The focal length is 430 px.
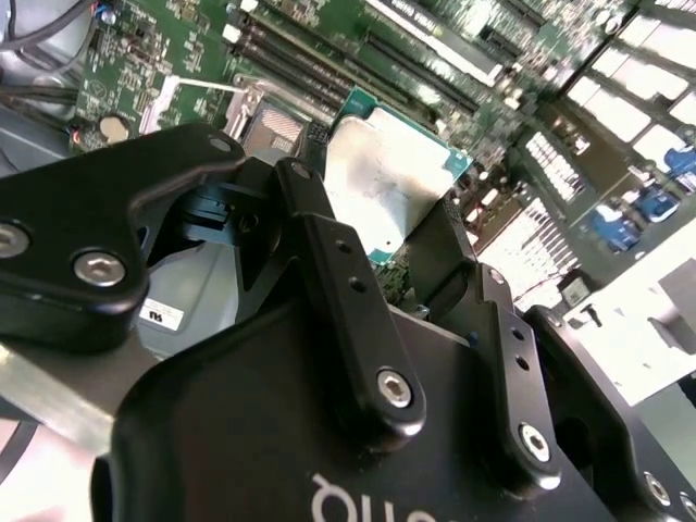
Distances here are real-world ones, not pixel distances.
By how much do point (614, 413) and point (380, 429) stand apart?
0.070 meters

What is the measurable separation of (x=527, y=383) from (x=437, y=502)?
0.035 m

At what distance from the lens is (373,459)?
0.211 ft

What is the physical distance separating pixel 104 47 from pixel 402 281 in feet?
0.963

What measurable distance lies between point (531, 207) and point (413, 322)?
243 mm

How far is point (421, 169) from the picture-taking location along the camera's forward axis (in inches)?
5.80

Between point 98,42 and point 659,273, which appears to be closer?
point 659,273

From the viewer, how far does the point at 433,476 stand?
2.64 inches

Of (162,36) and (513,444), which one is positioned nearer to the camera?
(513,444)

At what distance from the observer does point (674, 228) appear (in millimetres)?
186

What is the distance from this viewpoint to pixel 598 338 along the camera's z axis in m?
0.462

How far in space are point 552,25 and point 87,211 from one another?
297 millimetres

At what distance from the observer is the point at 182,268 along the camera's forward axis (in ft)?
1.039

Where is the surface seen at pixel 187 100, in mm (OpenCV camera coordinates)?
(-112, -113, 304)

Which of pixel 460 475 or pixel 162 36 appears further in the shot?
pixel 162 36

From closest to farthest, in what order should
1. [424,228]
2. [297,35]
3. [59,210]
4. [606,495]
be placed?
[59,210] → [606,495] → [424,228] → [297,35]

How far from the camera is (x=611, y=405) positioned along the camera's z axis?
10.1 cm

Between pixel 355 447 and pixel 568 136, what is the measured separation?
24.4 centimetres

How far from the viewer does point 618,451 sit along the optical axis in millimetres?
93

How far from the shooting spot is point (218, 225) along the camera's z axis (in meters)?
0.108

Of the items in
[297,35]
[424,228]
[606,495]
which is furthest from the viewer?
[297,35]

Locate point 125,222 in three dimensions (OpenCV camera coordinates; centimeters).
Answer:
(-3.7, -0.6, 7.3)

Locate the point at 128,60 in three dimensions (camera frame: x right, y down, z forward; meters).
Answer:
(-0.147, -0.135, 0.289)
